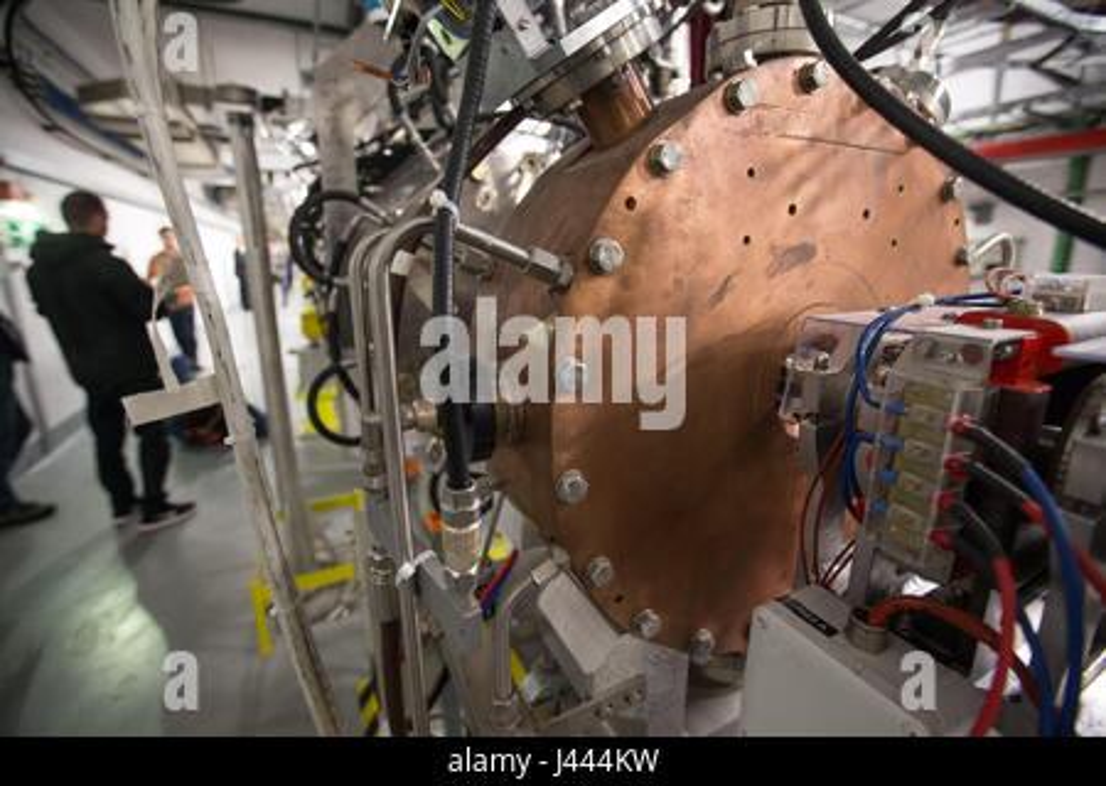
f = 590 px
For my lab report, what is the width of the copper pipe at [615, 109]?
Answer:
68 mm
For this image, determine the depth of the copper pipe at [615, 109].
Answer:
493 mm
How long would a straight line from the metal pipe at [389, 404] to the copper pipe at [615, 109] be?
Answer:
310 mm
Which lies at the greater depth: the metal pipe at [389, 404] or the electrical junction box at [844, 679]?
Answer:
the metal pipe
